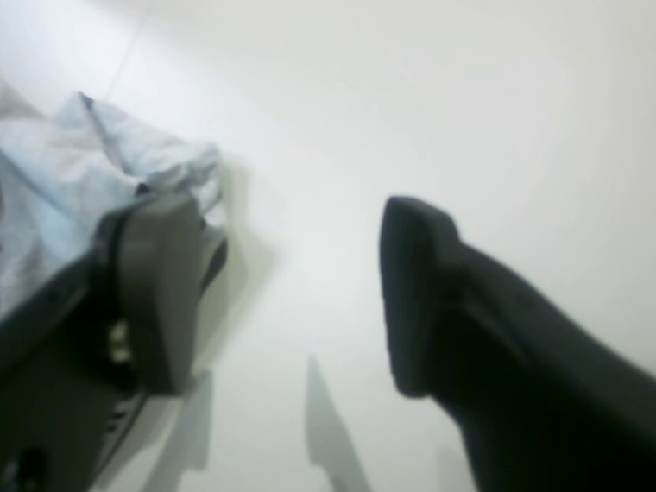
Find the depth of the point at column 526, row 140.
0.210m
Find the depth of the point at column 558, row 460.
0.063m
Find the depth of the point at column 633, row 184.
0.189m
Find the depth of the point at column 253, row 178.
0.268m
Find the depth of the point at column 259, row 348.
0.238m
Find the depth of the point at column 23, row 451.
0.061m
